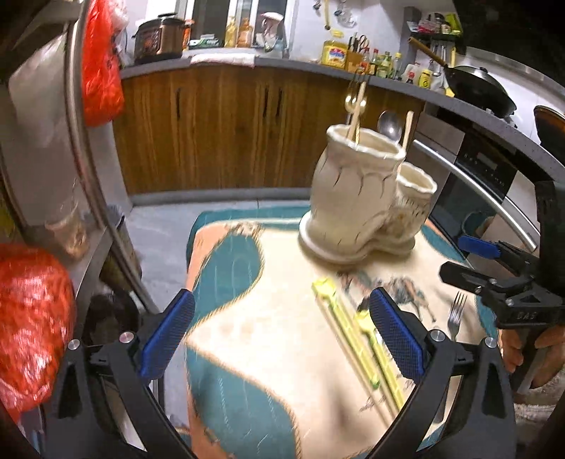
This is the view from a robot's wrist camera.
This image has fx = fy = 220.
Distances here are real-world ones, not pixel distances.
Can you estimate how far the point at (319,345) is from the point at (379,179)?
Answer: ~6.6 in.
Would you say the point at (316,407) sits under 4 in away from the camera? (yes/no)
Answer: No.
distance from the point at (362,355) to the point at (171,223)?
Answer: ~42.8 in.
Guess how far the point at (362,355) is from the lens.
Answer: ~7.0 in.
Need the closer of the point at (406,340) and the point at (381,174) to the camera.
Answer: The point at (406,340).
